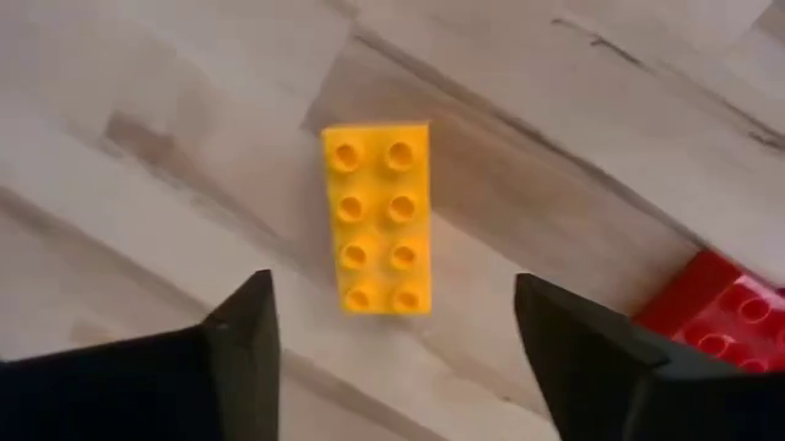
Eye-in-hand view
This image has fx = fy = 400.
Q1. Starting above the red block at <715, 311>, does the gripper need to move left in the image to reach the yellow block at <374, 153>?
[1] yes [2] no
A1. [1] yes

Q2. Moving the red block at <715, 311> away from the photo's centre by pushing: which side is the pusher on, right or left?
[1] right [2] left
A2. [2] left

